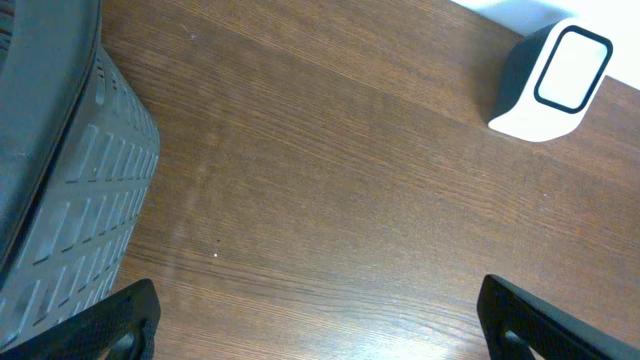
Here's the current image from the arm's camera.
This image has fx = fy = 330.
**Is the grey basket seen at (61, 271) leftwards compared to the claw? (Y/N)**
Y

**How far is it, along the gripper's heading, from the fingertips to the grey basket seen at (61, 271) (centimetres)? Reply in plain English.**
About 5.6 cm.

